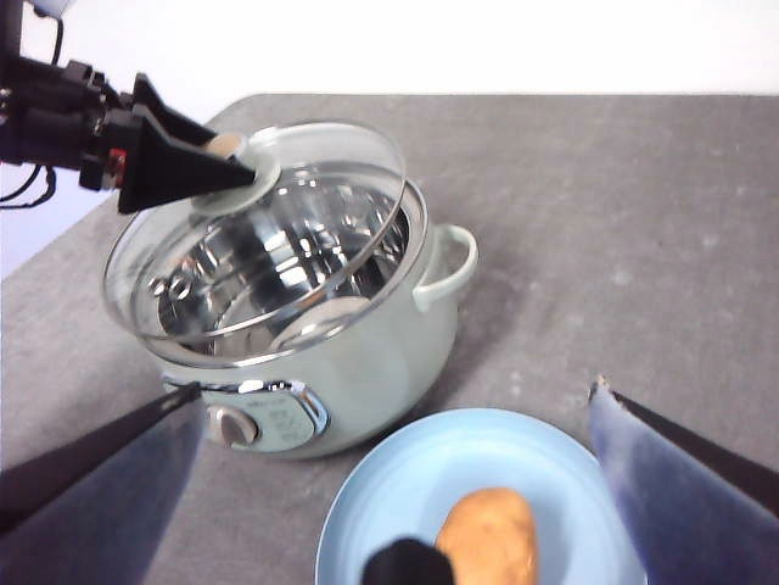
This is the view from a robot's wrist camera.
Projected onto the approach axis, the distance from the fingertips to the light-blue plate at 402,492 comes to 0.198 m.
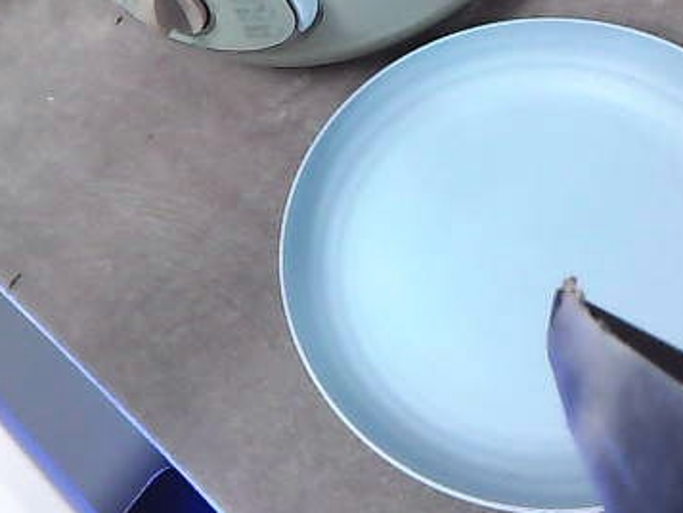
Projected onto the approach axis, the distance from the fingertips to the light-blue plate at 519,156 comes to 0.228 m.
